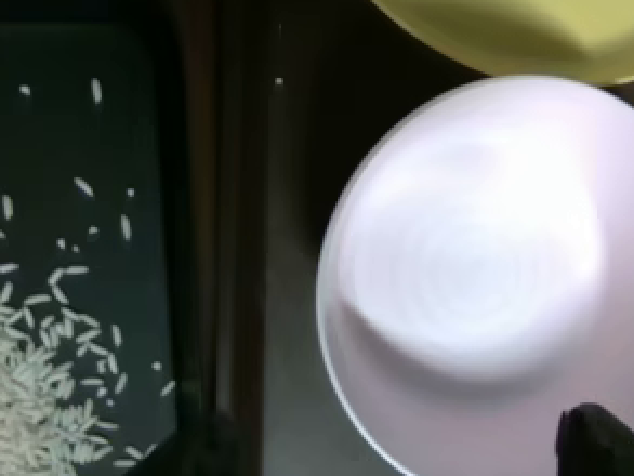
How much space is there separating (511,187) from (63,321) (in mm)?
147

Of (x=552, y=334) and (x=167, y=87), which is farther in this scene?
(x=552, y=334)

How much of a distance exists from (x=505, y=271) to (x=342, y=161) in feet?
0.219

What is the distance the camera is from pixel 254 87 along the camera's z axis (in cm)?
22.2

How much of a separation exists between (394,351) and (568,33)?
0.410ft

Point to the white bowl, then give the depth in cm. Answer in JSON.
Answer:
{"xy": [516, 284], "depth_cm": 23.6}

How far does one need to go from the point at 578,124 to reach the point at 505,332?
0.249ft

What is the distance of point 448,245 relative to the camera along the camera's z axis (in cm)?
23.2

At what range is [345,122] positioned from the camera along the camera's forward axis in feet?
0.745

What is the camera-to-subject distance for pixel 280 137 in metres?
0.225

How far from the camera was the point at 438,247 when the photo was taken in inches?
9.11

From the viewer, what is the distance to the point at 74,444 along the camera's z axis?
0.224 m

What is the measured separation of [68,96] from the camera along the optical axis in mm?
215

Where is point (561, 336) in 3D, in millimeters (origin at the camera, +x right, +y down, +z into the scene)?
(86, 35, 241)

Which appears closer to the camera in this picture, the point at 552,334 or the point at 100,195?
the point at 100,195

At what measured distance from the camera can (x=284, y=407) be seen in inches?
9.17

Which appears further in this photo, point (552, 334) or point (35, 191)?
point (552, 334)

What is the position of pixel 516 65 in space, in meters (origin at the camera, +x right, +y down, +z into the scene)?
(0.068, -0.058, 0.230)
